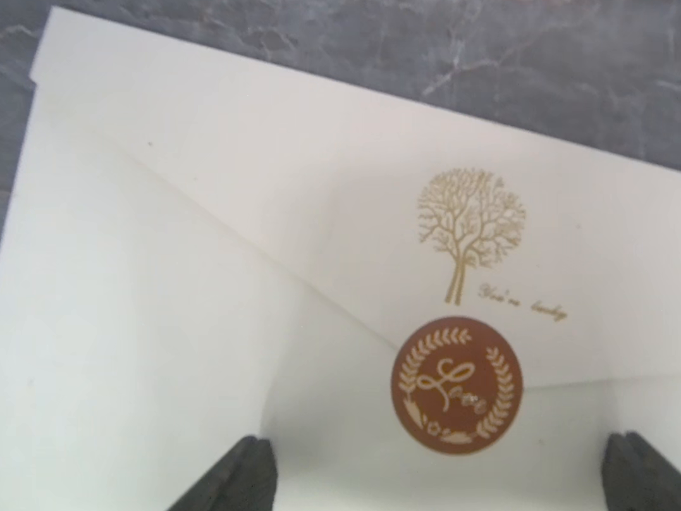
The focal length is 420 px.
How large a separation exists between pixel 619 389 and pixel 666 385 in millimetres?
11

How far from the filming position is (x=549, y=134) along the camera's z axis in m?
0.086

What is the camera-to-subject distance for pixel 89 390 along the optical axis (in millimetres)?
114

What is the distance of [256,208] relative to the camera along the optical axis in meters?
0.102

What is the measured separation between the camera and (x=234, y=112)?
0.101 meters

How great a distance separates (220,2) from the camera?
0.100 metres

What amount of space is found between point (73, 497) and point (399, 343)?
81 mm

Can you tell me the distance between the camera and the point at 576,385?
89mm

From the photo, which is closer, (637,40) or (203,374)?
(637,40)

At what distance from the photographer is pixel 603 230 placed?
8.5 cm

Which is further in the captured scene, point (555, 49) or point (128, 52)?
point (128, 52)

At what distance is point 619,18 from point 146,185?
0.112 metres

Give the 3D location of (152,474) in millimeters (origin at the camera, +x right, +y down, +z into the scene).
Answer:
(-40, 45, 113)

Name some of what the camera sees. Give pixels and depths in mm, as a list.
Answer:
- white envelope (227,255): 104 mm

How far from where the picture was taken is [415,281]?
95 mm

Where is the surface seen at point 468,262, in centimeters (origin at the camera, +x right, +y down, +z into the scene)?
(2.9, 0.1, 9.2)

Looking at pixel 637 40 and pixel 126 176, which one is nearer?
pixel 637 40

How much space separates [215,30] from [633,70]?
95 millimetres
